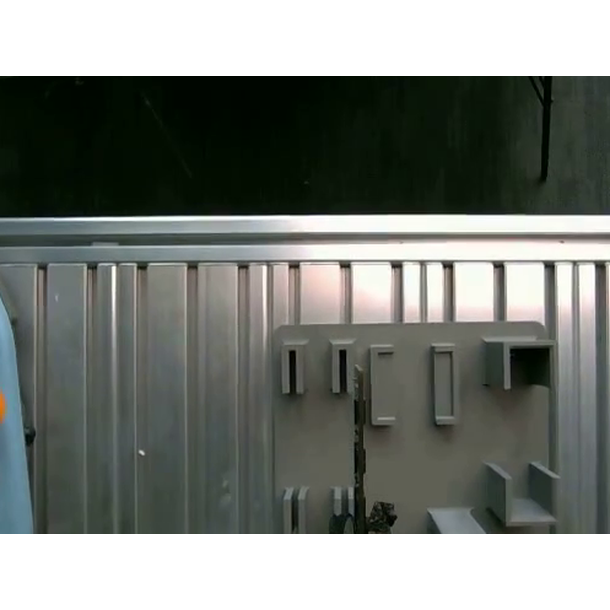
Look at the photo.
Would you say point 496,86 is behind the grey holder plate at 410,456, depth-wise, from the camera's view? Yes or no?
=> yes
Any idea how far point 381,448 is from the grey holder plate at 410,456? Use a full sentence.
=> A straight line from point 381,448 to the grey holder plate at 410,456 would be 0.023 metres long.
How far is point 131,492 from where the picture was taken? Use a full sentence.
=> Point 131,492 appears at a camera distance of 0.375 metres.
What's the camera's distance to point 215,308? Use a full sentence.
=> Seen from the camera, point 215,308 lies at a depth of 0.382 metres.
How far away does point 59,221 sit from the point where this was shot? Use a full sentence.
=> The distance between the lens and point 59,221 is 0.389 metres.
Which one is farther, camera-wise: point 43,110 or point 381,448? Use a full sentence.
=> Looking at point 43,110 and point 381,448, the one further back is point 43,110.
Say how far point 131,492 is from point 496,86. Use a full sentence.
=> A string stretched from point 131,492 to point 496,86 would measure 1.242 metres.
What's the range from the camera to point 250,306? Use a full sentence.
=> Along the camera's viewing axis, point 250,306 is 0.380 metres out.
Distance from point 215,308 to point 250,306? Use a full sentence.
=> As the crow flies, point 250,306 to point 215,308 is 0.028 metres.
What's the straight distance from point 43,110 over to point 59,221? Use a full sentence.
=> Measured in 3D, the distance from point 43,110 to point 59,221 is 1.101 metres.
